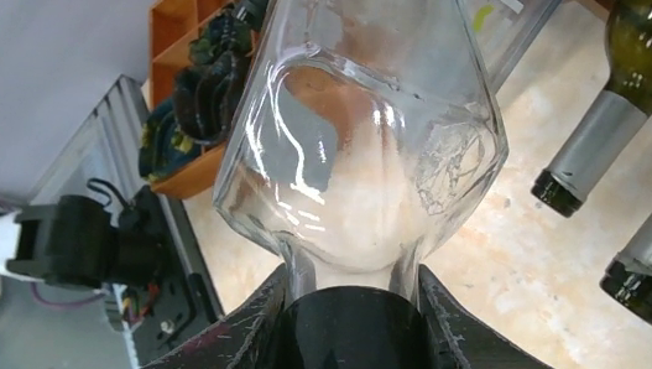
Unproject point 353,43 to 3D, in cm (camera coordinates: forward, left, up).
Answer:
(13.2, -0.7, 3.4)

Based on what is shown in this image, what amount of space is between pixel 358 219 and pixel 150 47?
24.64 inches

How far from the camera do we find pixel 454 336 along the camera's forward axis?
91 mm

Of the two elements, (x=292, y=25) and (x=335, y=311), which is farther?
(x=292, y=25)

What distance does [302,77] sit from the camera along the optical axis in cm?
12.6

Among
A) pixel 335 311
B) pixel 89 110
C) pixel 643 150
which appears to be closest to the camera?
pixel 335 311

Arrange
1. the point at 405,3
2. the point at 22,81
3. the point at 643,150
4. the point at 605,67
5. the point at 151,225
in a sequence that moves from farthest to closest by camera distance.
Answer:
1. the point at 22,81
2. the point at 151,225
3. the point at 605,67
4. the point at 643,150
5. the point at 405,3

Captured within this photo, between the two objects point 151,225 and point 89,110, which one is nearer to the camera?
point 151,225

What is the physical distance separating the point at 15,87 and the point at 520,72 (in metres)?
0.667

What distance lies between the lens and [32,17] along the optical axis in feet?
2.297

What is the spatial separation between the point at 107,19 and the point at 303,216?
0.714m

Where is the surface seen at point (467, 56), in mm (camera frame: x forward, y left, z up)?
(144, -39, 35)

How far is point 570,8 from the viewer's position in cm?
39.8

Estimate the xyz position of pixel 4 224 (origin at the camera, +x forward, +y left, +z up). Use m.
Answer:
(0.549, 0.315, -0.040)

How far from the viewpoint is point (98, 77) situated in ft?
2.616

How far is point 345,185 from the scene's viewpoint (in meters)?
0.122

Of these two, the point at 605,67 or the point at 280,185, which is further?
the point at 605,67

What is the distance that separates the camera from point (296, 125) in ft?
0.410

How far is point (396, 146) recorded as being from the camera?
124 mm

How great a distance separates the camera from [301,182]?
0.124m

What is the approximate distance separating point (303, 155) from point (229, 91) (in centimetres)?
42.5

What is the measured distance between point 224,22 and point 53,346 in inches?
19.36

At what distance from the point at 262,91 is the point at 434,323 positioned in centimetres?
6.9
